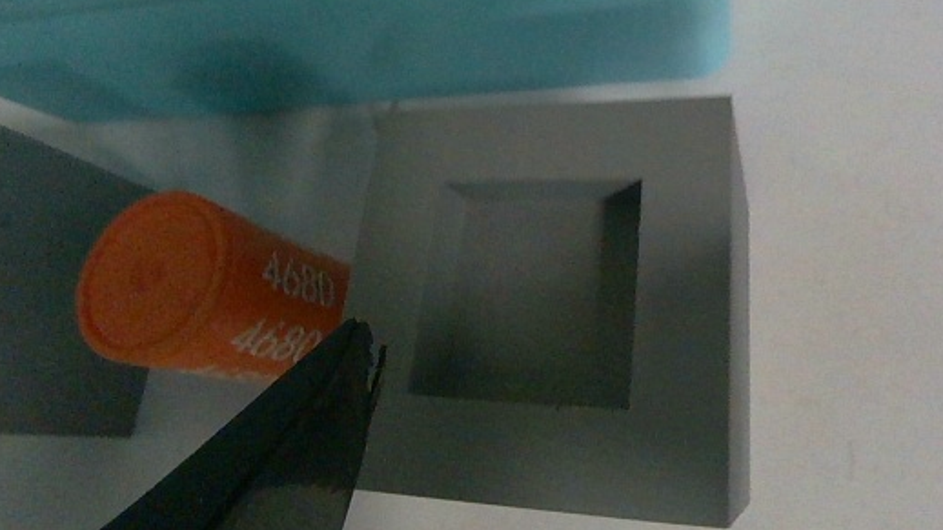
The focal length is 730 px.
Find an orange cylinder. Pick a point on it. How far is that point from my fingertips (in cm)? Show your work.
Where the fingertips would meet: at (632, 326), depth ≈ 10.0 cm
Orange cylinder: at (193, 290), depth ≈ 18.8 cm
Forward = object depth - fingertip depth = 18.8 - 10.0 = 8.8 cm
Right of the fingertips ≈ -10.7 cm
Down from the fingertips ≈ 1.1 cm
Total distance = √(forward² + right² + down²) = √(8.8² + (-10.7)² + 1.1²) = 13.9 cm
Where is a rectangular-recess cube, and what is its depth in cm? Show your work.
Position in the image: (552, 272)
Edge pixels: (547, 106), (547, 509)
Span in the image = 509 - 106 = 403 px
Actual span ≈ 9.1 cm
Distance from the camera = focal length · actual span / span in the image = 730 · 9.1 / 403 = 16.5 cm
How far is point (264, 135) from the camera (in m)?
0.307
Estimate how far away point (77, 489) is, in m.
0.271
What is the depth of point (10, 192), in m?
0.228
